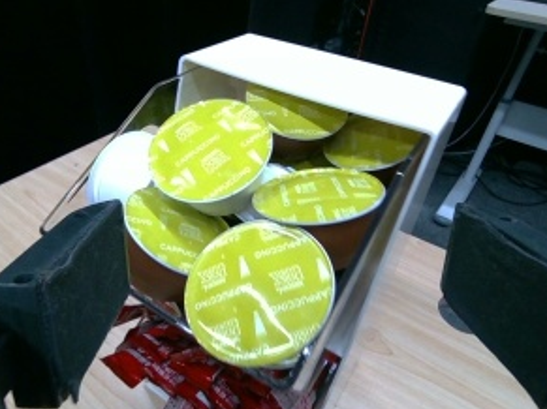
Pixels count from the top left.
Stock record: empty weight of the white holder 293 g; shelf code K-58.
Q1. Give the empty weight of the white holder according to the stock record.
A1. 293 g

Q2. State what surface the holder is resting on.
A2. It is on a light wood-look tabletop.

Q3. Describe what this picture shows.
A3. A gripper's two dark jaws frame a white holder filled with cappuccino capsules that have yellow-green lids, with red packets beneath them.

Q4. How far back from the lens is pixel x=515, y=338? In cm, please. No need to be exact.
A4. Roughly 8 cm

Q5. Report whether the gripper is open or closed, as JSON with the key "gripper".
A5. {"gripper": "open"}

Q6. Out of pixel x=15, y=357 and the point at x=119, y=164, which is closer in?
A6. Pixel x=15, y=357

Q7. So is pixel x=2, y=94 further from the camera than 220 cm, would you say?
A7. No

